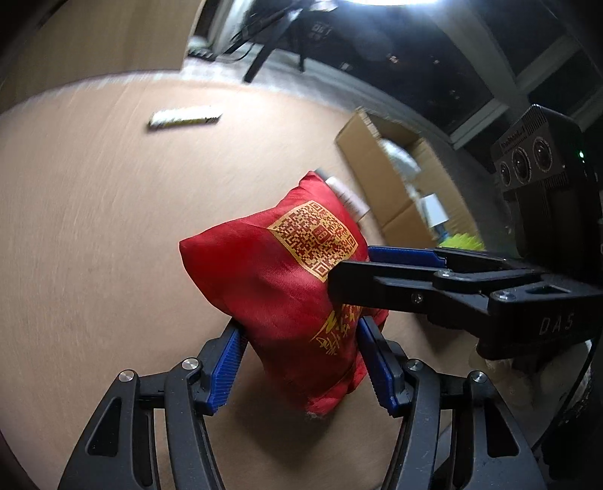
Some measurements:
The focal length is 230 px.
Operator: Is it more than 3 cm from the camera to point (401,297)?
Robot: yes
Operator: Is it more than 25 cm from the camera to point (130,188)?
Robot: no
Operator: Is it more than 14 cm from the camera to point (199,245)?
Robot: no
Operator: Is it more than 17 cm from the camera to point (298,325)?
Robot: no
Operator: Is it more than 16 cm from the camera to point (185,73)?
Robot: yes
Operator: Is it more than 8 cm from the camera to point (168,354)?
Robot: yes
